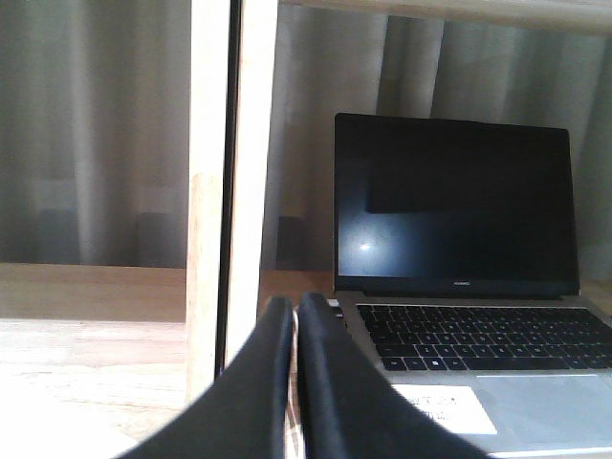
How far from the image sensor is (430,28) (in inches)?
24.35

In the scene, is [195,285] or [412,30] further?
[412,30]

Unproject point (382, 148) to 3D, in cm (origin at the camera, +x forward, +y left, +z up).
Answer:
(56.8, -10.7, 7.2)

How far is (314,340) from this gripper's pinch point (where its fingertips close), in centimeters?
2.0

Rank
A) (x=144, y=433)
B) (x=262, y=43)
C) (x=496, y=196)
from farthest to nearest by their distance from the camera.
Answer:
(x=496, y=196) → (x=144, y=433) → (x=262, y=43)

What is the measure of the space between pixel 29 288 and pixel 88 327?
0.364 feet

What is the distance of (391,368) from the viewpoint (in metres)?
0.416

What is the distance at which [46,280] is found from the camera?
1.732 ft

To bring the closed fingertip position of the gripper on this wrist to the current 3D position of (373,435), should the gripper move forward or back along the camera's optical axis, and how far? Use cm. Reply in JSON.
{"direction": "back", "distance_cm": 5.4}

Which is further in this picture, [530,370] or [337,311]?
[337,311]

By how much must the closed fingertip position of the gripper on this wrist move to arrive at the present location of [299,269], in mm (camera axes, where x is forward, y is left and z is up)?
(502, -7, -51)

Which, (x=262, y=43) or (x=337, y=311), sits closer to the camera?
(x=262, y=43)

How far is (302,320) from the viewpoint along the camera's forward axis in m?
0.102

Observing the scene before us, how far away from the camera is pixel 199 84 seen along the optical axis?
24.9cm

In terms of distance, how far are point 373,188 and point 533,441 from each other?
0.980ft

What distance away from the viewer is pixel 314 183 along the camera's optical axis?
0.667m

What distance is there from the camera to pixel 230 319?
29.8cm

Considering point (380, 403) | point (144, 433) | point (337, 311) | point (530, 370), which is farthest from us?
point (337, 311)

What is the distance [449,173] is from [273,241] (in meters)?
0.268

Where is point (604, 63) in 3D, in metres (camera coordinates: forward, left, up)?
(0.665, -0.437, 0.204)

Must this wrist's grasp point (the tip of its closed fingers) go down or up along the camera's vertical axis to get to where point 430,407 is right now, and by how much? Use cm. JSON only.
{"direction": "down", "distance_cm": 12.8}

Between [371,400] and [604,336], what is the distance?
0.531m

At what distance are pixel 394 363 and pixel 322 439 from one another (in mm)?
374

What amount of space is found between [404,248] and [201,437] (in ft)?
1.682

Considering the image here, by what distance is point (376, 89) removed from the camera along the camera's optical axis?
62.4 centimetres

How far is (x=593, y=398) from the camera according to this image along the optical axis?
399mm

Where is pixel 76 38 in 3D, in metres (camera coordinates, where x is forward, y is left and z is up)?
(0.593, 0.273, 0.212)
